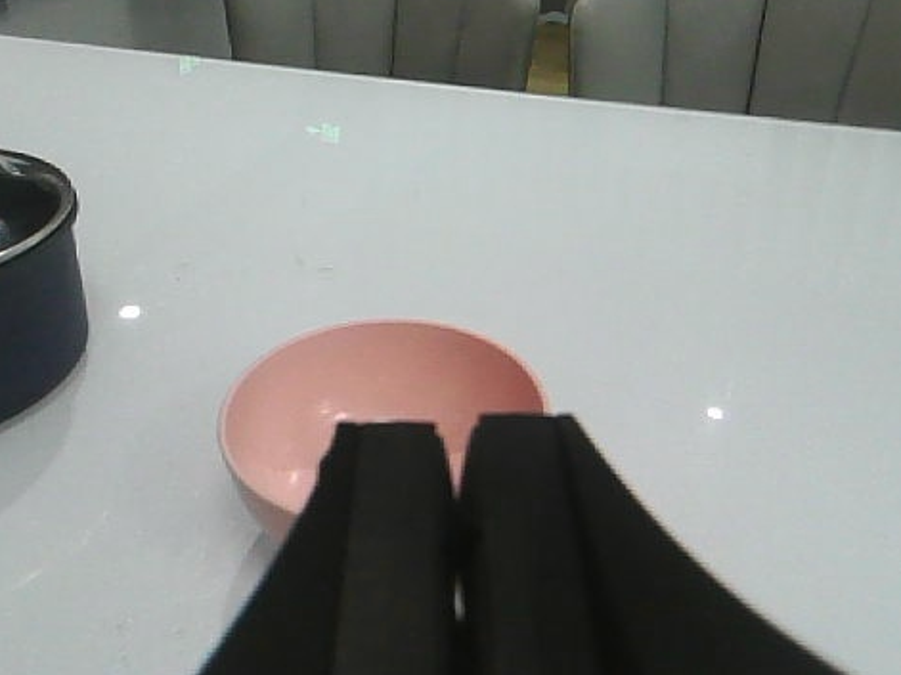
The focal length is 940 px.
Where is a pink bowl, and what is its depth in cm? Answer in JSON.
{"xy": [366, 370], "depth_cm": 44.0}
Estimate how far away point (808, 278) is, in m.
0.614
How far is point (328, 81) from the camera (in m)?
0.972
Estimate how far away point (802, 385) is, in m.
0.507
